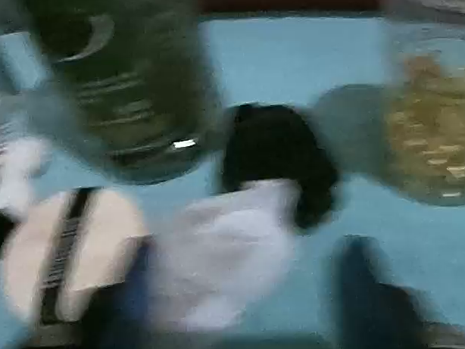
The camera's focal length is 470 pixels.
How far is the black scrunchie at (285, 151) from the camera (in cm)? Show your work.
Real size ≈ 3.5 cm
Edges: (227, 135), (336, 187)
Size in pixels = √((336 − 227)² + (187 − 135)²) = 121 px
Distance from the camera = focal length × real size / size in pixels = 470 × 3.5 / 121 = 13.6 cm
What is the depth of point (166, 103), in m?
0.15
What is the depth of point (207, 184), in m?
0.16
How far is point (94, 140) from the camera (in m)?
0.16
